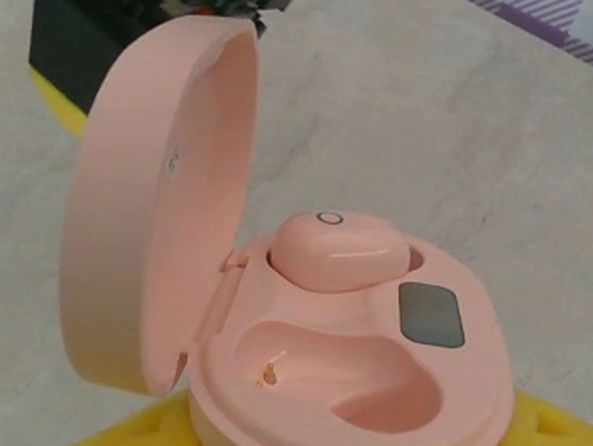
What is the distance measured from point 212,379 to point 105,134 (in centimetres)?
2.9

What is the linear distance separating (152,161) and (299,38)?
558mm

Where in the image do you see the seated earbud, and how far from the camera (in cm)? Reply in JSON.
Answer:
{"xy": [331, 249], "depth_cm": 9.4}

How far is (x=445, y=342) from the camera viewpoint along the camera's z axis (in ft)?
0.273

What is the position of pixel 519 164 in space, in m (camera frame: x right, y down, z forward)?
(0.175, -0.046, 0.506)

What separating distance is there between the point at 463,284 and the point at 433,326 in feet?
0.046

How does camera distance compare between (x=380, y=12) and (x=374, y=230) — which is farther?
(x=380, y=12)

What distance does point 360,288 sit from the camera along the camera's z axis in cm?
9.5

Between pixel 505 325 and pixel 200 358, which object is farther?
pixel 505 325

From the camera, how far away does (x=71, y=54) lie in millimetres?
262

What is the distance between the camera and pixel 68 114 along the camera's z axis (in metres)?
0.275

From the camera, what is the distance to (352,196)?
17.63 inches

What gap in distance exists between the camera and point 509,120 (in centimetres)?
55.2

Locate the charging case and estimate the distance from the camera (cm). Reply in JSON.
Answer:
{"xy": [357, 438], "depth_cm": 6.7}

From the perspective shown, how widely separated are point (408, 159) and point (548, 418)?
42.2 centimetres

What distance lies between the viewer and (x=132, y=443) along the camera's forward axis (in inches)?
2.95

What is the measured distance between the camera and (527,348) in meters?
0.377

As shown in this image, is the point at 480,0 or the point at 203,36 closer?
the point at 203,36

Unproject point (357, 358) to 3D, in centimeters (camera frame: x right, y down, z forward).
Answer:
(0.8, 1.7, 8.4)
